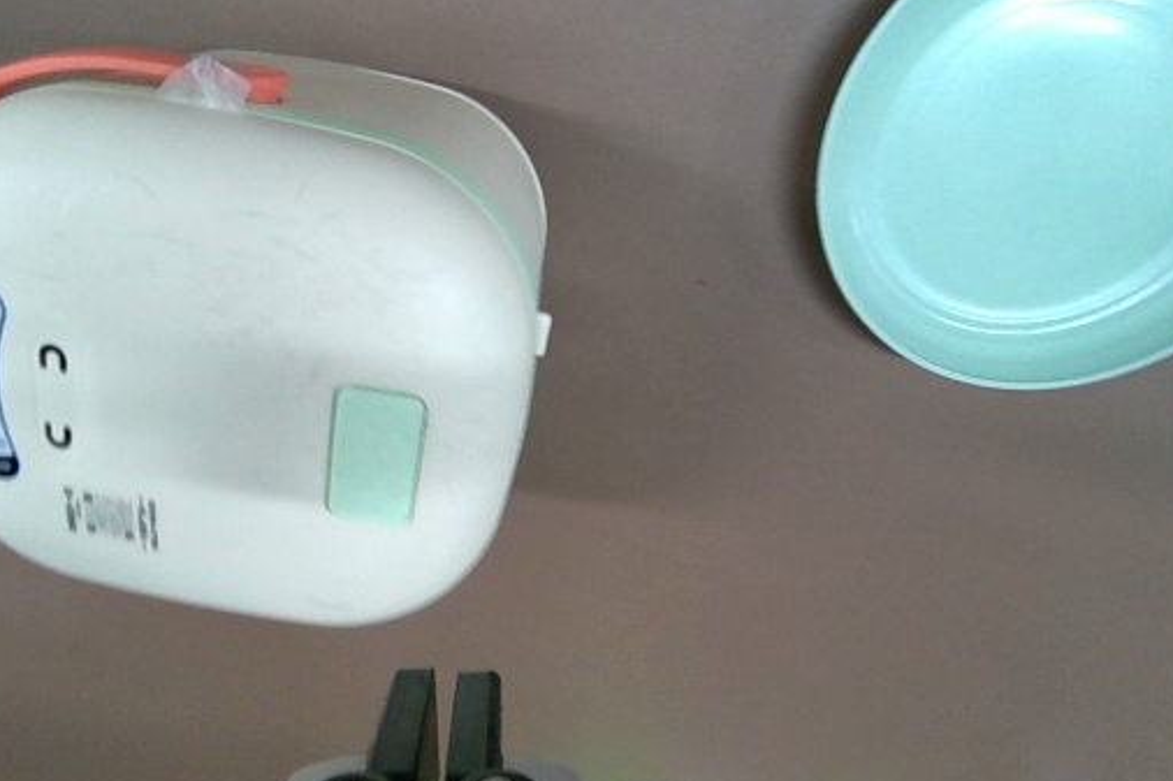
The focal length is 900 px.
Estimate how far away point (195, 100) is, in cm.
24.0
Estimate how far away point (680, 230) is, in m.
0.402
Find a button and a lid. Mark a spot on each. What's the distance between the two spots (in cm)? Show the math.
Button: at (379, 455), depth ≈ 25.5 cm
Lid: at (200, 341), depth ≈ 24.3 cm
Difference in the image plane ≈ 5.7 cm
Depth difference = 25.5 - 24.3 = 1.2 cm
Straight-line distance = sqrt(difference in the image plane^2 + depth difference^2) = sqrt(5.7^2 + 1.2^2) = 5.8 cm
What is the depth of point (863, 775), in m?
0.539
